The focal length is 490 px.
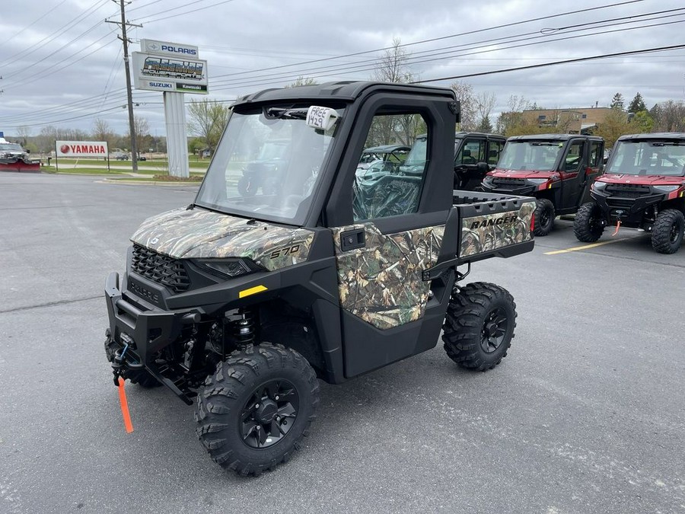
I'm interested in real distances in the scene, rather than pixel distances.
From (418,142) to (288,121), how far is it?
933mm

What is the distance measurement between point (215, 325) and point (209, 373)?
1.13 feet

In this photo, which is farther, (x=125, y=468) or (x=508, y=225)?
(x=508, y=225)

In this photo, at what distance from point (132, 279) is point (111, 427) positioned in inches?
42.9

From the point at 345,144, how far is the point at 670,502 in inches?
104

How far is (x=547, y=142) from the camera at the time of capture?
39.4ft

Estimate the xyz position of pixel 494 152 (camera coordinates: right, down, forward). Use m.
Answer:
(4.57, -3.14, 14.89)

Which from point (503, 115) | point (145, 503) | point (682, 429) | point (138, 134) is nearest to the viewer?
point (145, 503)

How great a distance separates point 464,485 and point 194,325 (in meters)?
1.83

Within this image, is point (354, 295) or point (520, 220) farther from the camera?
point (520, 220)

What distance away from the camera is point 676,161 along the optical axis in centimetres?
960

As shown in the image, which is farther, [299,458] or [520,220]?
[520,220]

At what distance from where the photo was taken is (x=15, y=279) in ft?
22.5

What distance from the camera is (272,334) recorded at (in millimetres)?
3236

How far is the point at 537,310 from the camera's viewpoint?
590cm

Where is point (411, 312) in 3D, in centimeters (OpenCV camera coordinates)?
(48, 39, 344)

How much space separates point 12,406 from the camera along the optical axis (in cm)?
359

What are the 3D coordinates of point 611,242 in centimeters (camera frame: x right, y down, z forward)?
(571, -31, 1049)

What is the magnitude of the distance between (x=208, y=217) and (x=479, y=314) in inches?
87.4

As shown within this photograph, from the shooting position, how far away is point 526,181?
1127 cm

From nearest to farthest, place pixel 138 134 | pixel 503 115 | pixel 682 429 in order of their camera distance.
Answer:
pixel 682 429
pixel 503 115
pixel 138 134

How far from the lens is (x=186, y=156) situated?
2825 centimetres

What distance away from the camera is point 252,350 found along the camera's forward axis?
2809 millimetres
